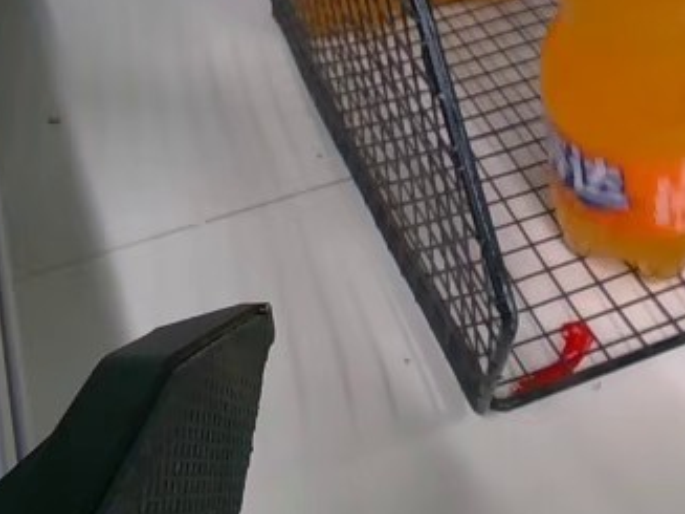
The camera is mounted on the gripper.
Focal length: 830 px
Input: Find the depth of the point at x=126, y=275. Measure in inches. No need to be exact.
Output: 12 in
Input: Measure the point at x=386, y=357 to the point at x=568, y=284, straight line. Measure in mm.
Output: 65 mm
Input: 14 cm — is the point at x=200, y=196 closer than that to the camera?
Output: No
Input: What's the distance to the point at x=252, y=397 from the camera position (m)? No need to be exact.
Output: 0.10 m
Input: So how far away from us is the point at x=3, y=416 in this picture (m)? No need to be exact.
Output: 0.18 m
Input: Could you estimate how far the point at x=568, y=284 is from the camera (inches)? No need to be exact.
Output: 10 in
